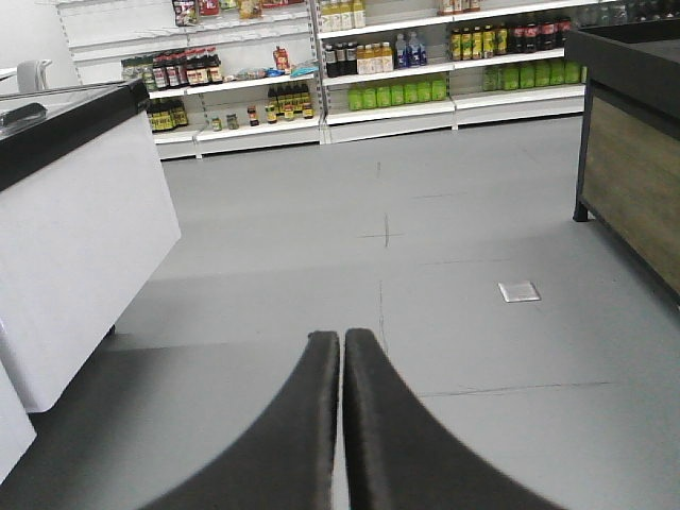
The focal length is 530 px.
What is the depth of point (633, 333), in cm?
153.4
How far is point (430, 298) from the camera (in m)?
1.829
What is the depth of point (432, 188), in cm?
273.1
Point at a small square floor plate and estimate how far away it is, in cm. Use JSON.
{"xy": [523, 291], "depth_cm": 179.8}
